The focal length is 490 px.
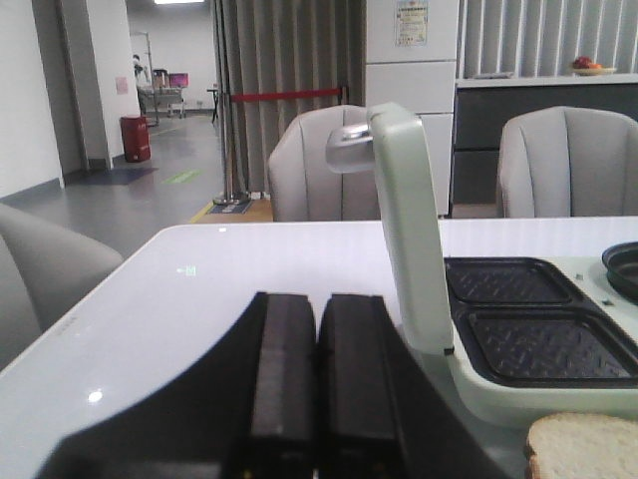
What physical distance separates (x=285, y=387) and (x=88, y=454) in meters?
0.032

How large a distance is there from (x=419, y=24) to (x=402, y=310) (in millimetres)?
3133

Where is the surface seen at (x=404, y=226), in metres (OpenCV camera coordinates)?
(0.055, 0.006, 0.316)

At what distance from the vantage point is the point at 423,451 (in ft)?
0.224

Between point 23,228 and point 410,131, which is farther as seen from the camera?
point 23,228

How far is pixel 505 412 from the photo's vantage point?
1.152 feet

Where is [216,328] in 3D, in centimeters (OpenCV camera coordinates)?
(-11.8, 12.8, 56.2)

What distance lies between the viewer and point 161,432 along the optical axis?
6.6cm

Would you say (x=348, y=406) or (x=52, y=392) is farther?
(x=52, y=392)

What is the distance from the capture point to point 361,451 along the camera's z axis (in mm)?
71

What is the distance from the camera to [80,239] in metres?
0.759

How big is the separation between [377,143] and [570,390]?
218 millimetres

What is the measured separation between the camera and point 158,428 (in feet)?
0.220

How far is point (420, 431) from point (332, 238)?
0.780m

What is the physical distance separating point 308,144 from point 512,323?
4.070 ft

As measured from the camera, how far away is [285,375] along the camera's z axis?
0.086 metres

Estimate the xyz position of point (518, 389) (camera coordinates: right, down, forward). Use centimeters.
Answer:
(13.9, 12.1, 34.5)

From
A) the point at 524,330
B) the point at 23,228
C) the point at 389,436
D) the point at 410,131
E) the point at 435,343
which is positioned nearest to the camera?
the point at 389,436

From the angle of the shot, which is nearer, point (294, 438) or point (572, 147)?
point (294, 438)

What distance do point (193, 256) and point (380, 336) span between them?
0.719 metres

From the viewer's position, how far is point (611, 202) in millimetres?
1336

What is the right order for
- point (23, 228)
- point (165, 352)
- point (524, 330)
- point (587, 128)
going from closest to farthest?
point (524, 330) → point (165, 352) → point (23, 228) → point (587, 128)

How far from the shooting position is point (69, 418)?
16.57 inches
